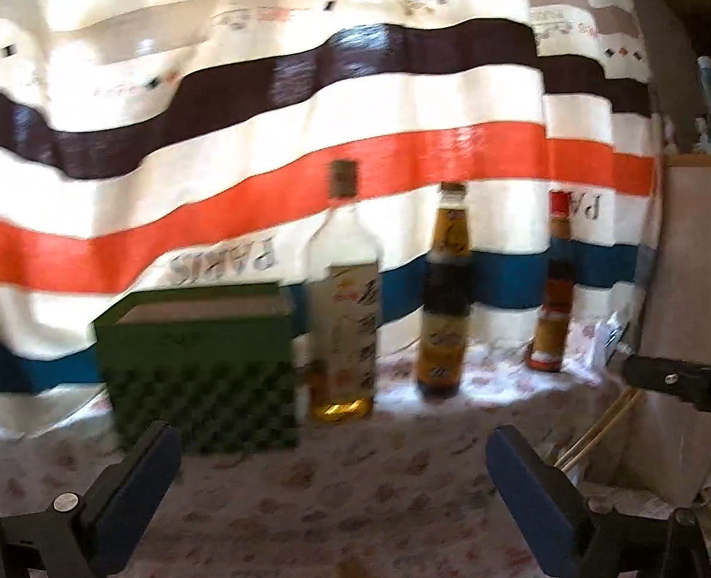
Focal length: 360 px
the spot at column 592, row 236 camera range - 16.5 inches.
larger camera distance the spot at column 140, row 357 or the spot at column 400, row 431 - The spot at column 400, row 431.
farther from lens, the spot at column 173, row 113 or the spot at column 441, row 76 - The spot at column 441, row 76.
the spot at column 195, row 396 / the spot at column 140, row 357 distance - 2.2 inches.
